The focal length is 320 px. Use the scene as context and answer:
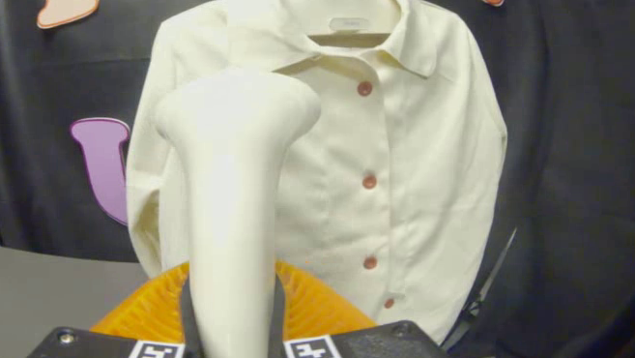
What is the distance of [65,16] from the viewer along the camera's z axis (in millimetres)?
402

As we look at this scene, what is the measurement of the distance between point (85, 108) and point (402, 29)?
594mm

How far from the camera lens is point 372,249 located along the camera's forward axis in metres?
0.320

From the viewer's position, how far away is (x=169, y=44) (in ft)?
0.809

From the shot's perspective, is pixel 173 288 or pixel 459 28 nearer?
pixel 173 288

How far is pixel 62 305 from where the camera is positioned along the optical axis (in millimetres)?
276

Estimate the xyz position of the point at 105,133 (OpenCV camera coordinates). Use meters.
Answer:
(-0.421, -0.095, 0.527)

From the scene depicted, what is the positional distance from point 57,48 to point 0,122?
231 mm

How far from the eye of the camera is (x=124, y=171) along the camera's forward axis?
56.9cm

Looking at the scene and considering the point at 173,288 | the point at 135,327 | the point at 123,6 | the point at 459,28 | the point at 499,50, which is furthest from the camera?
the point at 499,50

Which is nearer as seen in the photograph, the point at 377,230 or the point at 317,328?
the point at 317,328

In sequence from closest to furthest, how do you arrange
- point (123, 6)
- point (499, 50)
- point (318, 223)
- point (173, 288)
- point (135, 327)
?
1. point (135, 327)
2. point (173, 288)
3. point (318, 223)
4. point (123, 6)
5. point (499, 50)

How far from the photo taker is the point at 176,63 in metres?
0.248

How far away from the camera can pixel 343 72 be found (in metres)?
0.277

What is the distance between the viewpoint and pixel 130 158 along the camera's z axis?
24.7 cm

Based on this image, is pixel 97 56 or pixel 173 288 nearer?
pixel 173 288

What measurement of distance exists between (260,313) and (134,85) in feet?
1.914

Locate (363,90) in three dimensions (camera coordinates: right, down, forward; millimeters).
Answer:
(47, -93, 287)

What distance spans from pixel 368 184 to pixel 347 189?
0.023 metres

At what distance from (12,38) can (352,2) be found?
0.703 meters

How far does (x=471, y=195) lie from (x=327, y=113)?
215 mm

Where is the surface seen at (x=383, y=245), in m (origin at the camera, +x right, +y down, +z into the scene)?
(0.071, 0.080, 0.323)

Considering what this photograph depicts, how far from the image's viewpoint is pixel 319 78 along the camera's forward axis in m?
0.275
